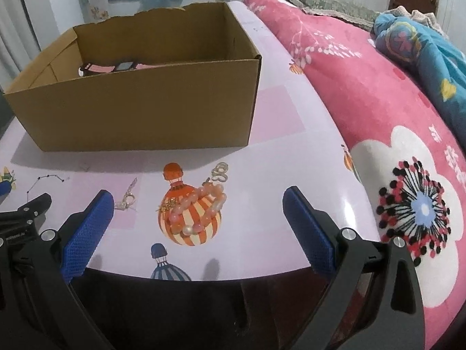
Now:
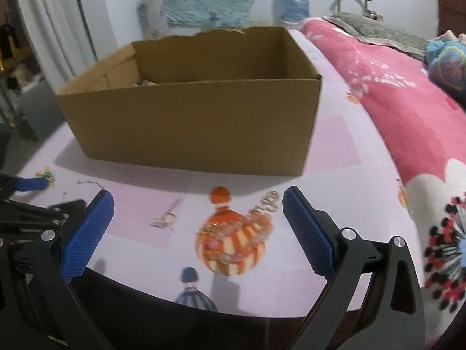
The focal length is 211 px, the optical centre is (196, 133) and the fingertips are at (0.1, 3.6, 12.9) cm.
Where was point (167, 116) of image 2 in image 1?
[114, 103]
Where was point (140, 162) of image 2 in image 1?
[93, 148]
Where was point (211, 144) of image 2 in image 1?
[158, 124]
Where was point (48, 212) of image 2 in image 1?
[19, 215]
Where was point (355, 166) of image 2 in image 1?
[298, 134]
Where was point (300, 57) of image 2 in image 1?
[240, 35]
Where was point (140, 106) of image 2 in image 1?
[87, 96]
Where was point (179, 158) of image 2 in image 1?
[130, 140]
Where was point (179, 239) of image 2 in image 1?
[143, 218]
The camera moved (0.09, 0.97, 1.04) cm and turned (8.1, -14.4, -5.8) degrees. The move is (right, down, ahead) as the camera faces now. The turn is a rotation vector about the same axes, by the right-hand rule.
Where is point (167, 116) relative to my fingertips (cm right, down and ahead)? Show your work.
Same point in image 1: (114, 103)
Lens distortion: too large to triangulate
Depth ~ 19.5 cm
Right of the camera = (x - centre x) * depth / focal length = (167 - 196) * 19.5 / 211 = -2.7 cm
Down from the camera = (y - centre y) * depth / focal length = (116 - 133) * 19.5 / 211 = -1.6 cm
Offset = (right, down, depth) - fingertips = (-2.7, -1.6, 19.5) - (0.1, 3.6, 12.9) = (-2.8, -5.2, 6.6) cm
Between the fingers? no
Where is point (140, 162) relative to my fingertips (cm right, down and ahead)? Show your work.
Same point in image 1: (93, 148)
Lens distortion: too large to triangulate
Depth ~ 26.0 cm
Right of the camera ~ -7.2 cm
Down from the camera ~ 3.7 cm
Offset = (right, down, depth) - fingertips = (-7.2, 3.7, 26.0) - (0.1, 3.6, 12.9) = (-7.3, 0.1, 13.1) cm
Between the fingers? no
